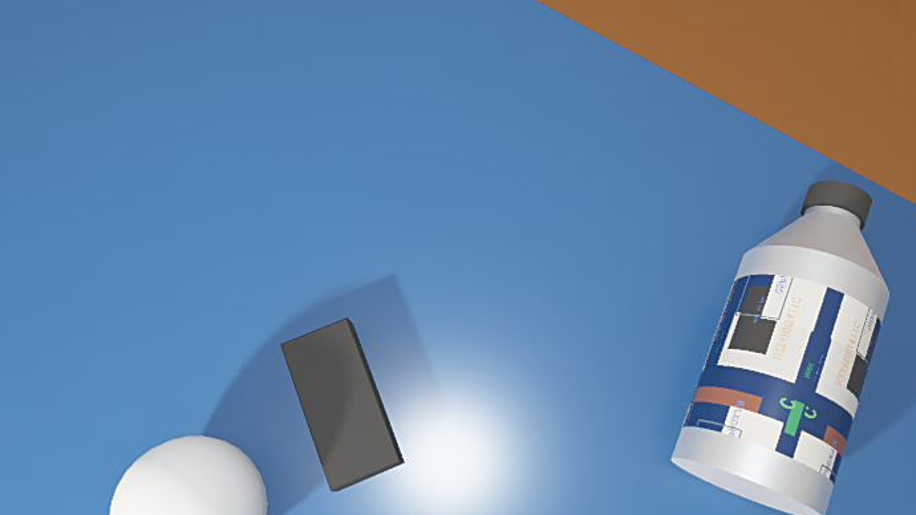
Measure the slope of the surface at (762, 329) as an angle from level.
39 degrees
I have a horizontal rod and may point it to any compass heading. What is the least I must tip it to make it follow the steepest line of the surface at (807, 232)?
48 degrees
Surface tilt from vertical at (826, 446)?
58 degrees
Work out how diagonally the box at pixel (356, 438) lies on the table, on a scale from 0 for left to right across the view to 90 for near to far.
68 degrees
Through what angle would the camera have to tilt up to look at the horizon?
73 degrees
